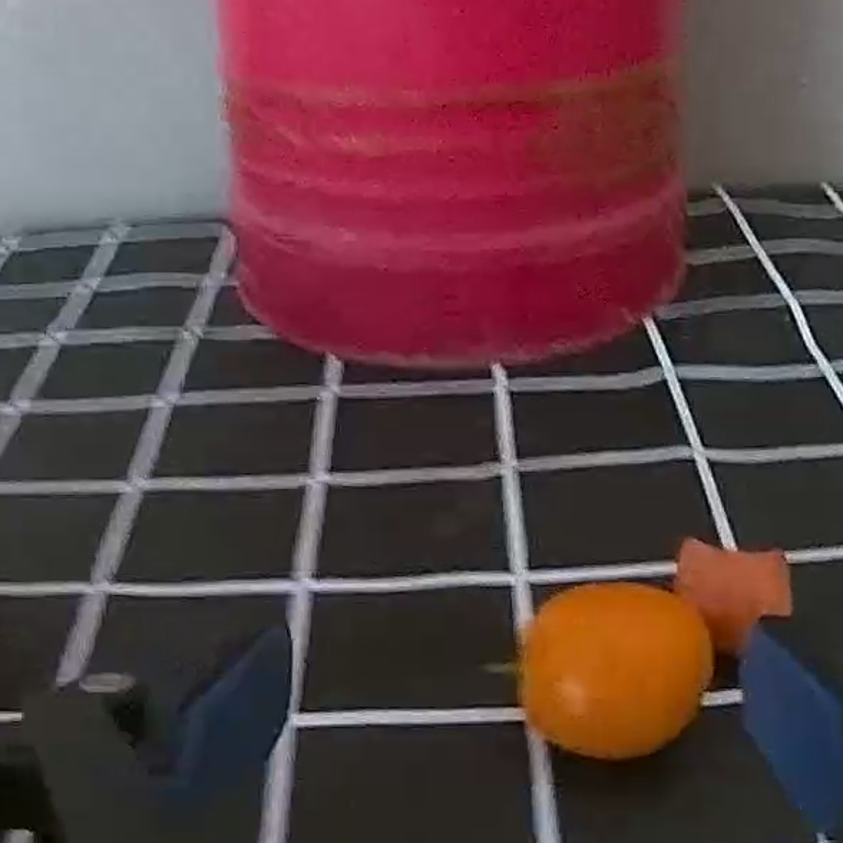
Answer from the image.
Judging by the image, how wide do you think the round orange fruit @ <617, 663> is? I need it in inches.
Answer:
1.3 inches
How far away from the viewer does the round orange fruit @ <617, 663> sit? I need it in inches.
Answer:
6.7 inches
